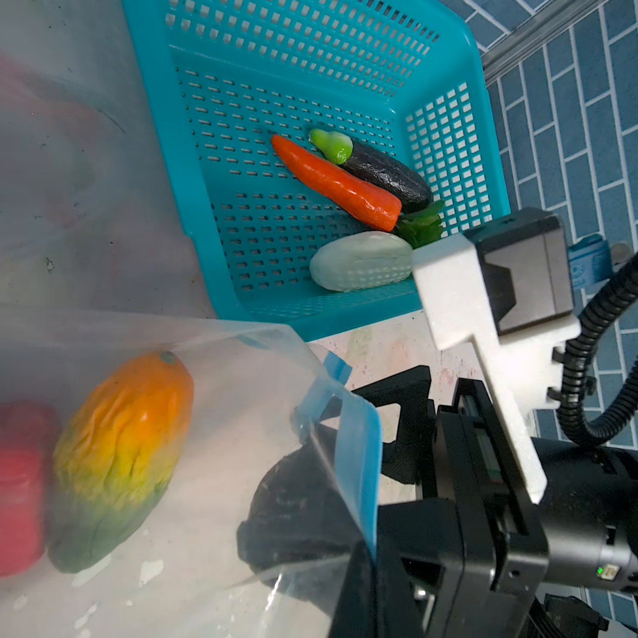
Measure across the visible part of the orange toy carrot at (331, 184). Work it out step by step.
Physical span ≈ 12.0 cm
Edges: (280, 157), (398, 219)
Span in pixels = sqrt((398 - 280)^2 + (219 - 157)^2) = 133 px
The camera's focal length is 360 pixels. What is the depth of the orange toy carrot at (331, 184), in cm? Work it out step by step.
Depth = focal length * physical span / span in pixels = 360 * 12.0 / 133 = 32.5 cm
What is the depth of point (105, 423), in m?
0.152
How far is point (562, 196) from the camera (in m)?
0.620
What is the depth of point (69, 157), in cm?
23.1
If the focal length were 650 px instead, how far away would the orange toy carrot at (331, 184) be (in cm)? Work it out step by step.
Depth = focal length * physical span / span in pixels = 650 * 12.0 / 133 = 58.6 cm
